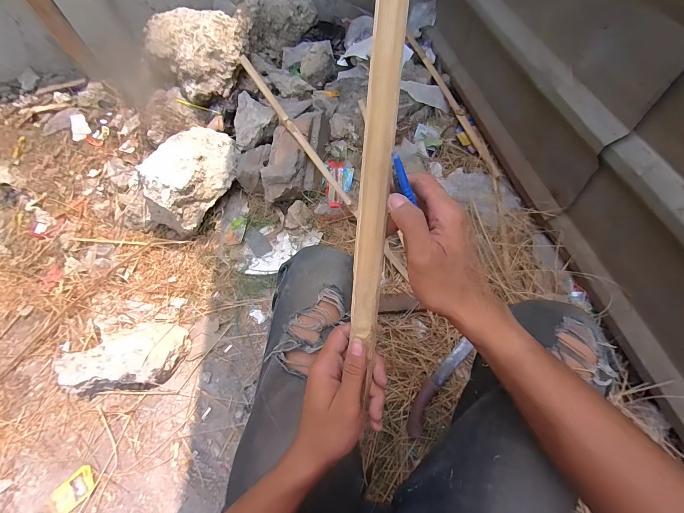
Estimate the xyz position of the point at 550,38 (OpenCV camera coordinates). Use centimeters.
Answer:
(50.7, -53.1, 75.8)

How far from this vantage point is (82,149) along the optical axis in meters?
1.237

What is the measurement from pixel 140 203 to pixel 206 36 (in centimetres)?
60.8

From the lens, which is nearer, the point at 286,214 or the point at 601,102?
the point at 601,102

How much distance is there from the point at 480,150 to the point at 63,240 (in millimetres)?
1434

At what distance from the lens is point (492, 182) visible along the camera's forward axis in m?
1.015

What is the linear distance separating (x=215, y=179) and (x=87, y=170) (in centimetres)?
61.3

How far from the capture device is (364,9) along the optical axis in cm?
132.7

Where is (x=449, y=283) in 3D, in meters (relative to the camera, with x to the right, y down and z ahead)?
(0.088, 0.022, 0.254)

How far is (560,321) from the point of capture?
33.0 cm

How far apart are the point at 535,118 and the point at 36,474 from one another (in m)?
1.581

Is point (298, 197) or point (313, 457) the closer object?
point (313, 457)

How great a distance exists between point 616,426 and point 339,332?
0.765 feet

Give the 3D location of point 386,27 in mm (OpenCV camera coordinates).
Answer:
(41, -211, 286)

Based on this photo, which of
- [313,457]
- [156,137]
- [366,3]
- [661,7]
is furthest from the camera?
[366,3]

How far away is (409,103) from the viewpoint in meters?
1.161

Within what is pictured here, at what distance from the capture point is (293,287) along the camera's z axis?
0.416 m

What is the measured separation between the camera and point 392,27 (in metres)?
0.286

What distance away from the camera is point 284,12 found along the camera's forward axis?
4.216 feet

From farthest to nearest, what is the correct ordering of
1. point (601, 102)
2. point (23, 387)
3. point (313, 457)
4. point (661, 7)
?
1. point (23, 387)
2. point (601, 102)
3. point (661, 7)
4. point (313, 457)

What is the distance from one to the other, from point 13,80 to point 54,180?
0.665 m

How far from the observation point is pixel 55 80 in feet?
4.628

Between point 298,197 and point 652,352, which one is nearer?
point 652,352
